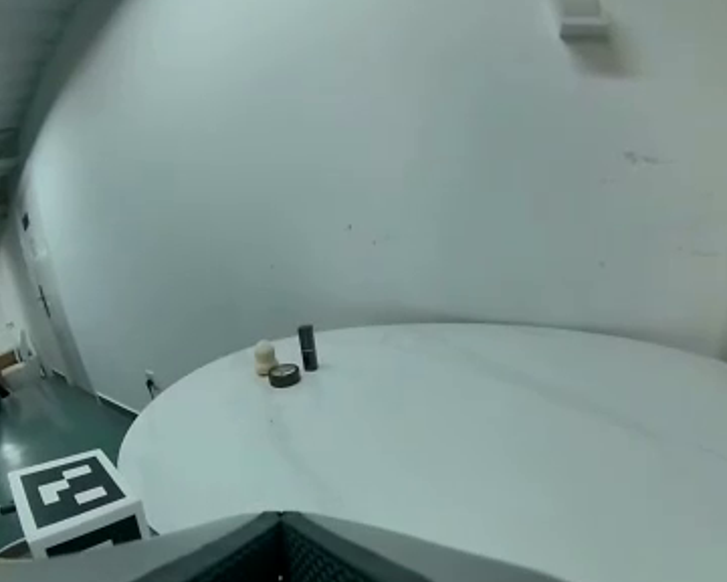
1. Estimate the camera's range to the point at column 410, row 229. Report lengths in m. Use a full sentence.
The camera depth at the point at column 410, row 229 is 0.65 meters.
2. depth check: the point at column 3, row 312 vs the point at column 544, row 421, which is farther
Use a full sentence.
Of the pair the point at column 3, row 312 and the point at column 544, row 421, the one farther out is the point at column 3, row 312.
3. Tell me which of the point at column 404, row 374 and the point at column 81, row 259 sits nearer to the lens. Use a full sentence.
Comparing how far the point at column 404, row 374 and the point at column 81, row 259 are from the camera, the nearer is the point at column 404, row 374.
4. The point at column 11, row 419 is how far from the camera in m? Use a full sentence.
The point at column 11, row 419 appears at a camera distance of 1.40 meters.
5. Distance of the point at column 152, row 391 from the lens in m? Use a full sentence.
The depth of the point at column 152, row 391 is 1.26 meters.
